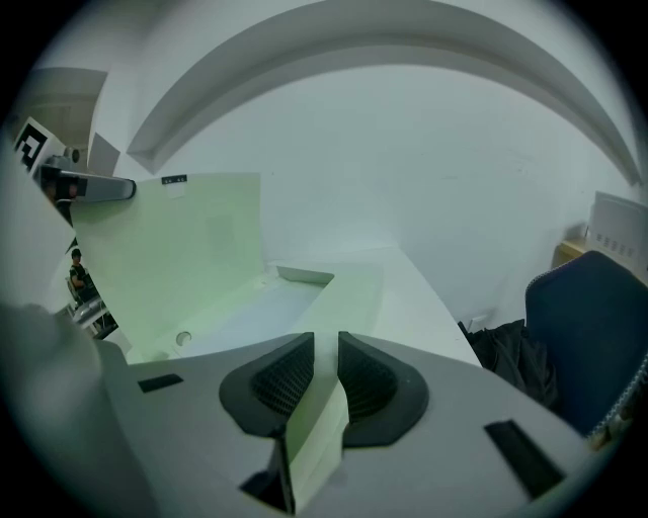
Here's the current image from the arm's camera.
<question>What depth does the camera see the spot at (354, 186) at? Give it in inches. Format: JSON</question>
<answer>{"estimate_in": 15.4}</answer>
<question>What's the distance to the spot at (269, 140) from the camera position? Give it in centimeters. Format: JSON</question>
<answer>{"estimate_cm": 37.6}</answer>
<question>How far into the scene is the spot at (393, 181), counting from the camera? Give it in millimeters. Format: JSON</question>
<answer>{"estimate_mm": 367}</answer>
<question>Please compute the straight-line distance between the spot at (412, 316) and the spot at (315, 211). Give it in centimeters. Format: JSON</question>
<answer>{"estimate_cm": 36.5}</answer>
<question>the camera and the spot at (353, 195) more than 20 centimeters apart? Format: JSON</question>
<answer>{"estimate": true}</answer>
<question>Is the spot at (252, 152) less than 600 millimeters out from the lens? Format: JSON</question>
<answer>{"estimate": true}</answer>
